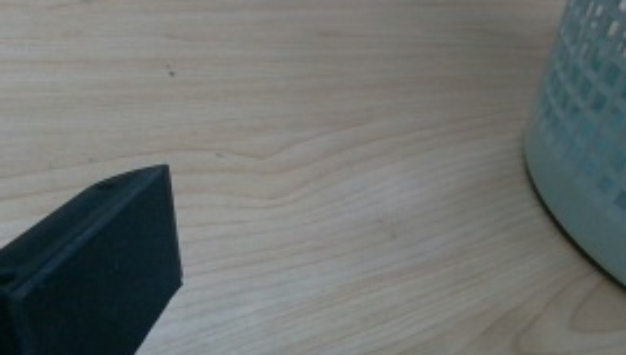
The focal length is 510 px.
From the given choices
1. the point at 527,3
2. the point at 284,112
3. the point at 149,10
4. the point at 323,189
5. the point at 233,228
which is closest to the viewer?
the point at 233,228

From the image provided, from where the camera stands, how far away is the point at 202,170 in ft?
0.70

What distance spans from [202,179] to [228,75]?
8.0 cm

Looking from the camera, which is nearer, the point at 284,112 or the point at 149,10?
the point at 284,112

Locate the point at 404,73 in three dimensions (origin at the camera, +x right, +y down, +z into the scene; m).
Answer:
(0.055, -0.063, 0.297)

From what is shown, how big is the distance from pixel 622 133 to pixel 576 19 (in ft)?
0.16

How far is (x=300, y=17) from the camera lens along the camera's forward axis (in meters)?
0.33

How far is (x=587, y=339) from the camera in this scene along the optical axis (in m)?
0.17

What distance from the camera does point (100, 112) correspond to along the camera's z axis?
0.23 metres

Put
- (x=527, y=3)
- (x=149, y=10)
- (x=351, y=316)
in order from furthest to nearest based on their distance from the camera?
(x=527, y=3) → (x=149, y=10) → (x=351, y=316)

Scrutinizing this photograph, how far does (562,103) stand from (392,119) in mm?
87

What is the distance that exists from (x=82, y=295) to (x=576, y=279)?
0.19 m

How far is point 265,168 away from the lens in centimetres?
22.0

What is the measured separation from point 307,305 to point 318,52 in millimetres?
174

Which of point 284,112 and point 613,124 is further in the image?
point 284,112

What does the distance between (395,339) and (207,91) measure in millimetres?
153

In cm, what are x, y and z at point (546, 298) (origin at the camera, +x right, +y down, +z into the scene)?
(9.0, 4.7, 18.6)

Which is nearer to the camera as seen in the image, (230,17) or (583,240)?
(583,240)

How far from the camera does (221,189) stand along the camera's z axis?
0.680 ft

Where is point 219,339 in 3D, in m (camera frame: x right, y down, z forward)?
(-0.028, 0.050, 0.160)

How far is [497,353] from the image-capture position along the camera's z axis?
0.546ft

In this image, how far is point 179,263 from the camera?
0.314 feet

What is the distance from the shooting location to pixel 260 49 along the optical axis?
0.29 metres
